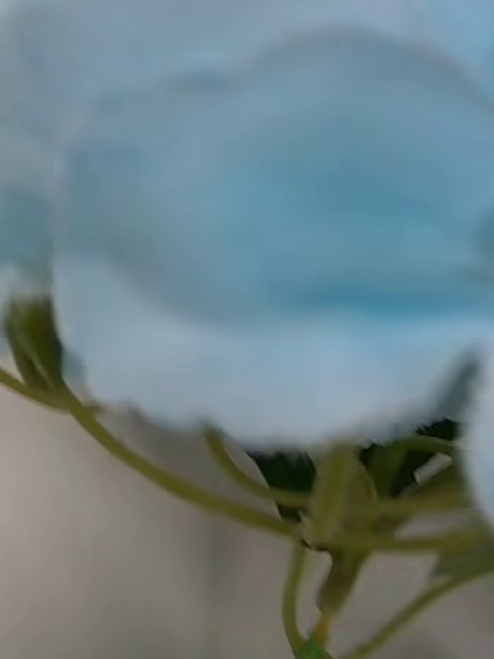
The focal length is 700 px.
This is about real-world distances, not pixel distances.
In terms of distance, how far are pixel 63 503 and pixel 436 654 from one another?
0.078 meters

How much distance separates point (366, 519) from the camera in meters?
0.123

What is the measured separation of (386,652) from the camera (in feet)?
0.406

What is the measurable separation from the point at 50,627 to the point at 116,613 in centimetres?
1.4

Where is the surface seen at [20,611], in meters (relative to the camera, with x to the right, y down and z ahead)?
(-0.046, 0.057, 0.136)

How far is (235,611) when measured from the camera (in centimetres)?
13.0

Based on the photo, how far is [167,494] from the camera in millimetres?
137

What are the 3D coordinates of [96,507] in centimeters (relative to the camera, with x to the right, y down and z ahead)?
(-3.0, 3.6, 13.9)

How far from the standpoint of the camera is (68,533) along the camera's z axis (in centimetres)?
13.8

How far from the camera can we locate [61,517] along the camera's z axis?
13.9cm

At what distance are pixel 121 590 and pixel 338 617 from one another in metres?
0.043

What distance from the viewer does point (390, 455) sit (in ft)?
0.403

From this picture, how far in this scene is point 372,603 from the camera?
0.126m

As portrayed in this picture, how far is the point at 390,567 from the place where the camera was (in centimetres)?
12.5

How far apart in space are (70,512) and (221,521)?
3.1 cm

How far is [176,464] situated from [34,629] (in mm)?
44

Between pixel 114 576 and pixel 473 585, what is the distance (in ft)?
0.226

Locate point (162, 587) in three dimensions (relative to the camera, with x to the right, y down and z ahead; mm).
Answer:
(-17, 51, 133)
